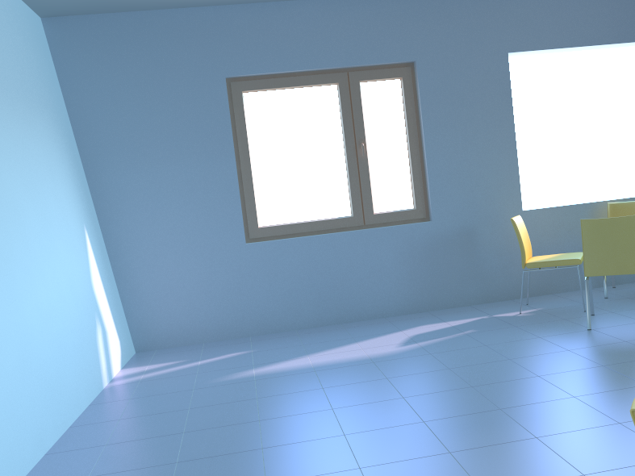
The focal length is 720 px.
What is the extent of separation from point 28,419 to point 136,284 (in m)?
2.28

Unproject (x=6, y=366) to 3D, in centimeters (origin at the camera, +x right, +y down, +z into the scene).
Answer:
(-127, 53, 300)

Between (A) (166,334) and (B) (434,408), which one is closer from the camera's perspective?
(B) (434,408)

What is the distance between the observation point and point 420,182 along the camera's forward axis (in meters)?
5.67

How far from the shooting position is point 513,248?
5.73 metres

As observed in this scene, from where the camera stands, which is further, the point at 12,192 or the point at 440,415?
the point at 12,192

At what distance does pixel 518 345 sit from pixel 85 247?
281 cm

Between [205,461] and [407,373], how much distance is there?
1355 mm

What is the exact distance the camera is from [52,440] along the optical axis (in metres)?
3.44

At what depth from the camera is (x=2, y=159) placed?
346 cm

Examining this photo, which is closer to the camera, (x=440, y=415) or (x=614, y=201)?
(x=440, y=415)

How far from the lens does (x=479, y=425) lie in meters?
2.97

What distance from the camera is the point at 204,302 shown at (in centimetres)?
547

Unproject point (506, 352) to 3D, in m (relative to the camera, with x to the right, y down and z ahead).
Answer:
(1.10, 0.67, 4.12)

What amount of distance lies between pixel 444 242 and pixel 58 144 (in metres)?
2.92

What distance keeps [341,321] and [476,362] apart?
178cm

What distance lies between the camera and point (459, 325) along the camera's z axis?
501cm

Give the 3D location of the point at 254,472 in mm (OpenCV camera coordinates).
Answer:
(-242, 906, 2776)

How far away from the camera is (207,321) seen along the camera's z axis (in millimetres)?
5483

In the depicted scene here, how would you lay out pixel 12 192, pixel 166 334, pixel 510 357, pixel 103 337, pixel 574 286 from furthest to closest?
pixel 574 286 > pixel 166 334 > pixel 103 337 > pixel 510 357 > pixel 12 192

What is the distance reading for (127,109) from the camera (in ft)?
17.5

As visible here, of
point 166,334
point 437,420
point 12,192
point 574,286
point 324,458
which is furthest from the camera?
point 574,286

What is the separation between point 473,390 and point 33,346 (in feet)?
6.82
